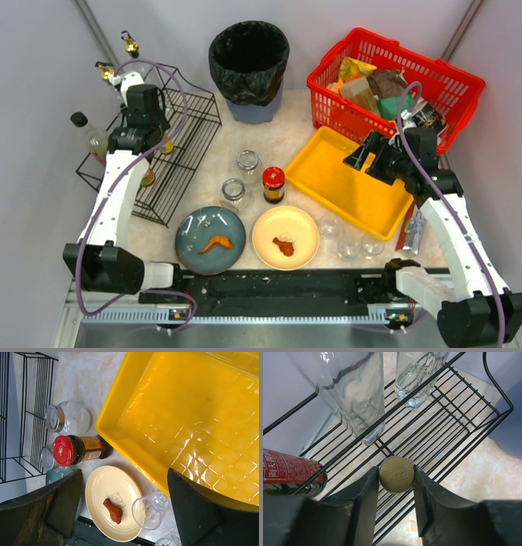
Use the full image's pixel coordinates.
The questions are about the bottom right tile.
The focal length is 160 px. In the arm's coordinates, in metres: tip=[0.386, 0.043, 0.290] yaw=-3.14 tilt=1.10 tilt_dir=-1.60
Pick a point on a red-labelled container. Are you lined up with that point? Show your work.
Red-labelled container: at (287, 471)
Going straight down, the gripper lands at: (395, 469)
Gap right in the image ≈ -0.111 m
Gap up in the image ≈ -0.001 m
Image right, in the arm's axes = (cos(yaw), sin(yaw)) = (cos(-3.14), sin(-3.14)) = (-1.000, -0.002)
Image up, in the arm's axes = (-sin(yaw), cos(yaw)) = (0.002, -1.000)
Move = gap right * image right + gap up * image up = -0.111 * (-1.000, -0.002) + (-0.001) * (0.002, -1.000) = (0.111, 0.001) m
Target = tip + move = (0.386, 0.043) + (0.111, 0.001) = (0.497, 0.044) m
Length of the move = sqrt(0.111^2 + 0.001^2) = 0.111 m
Lined up (within 0.02 m)? 0.111 >= 0.02, so no
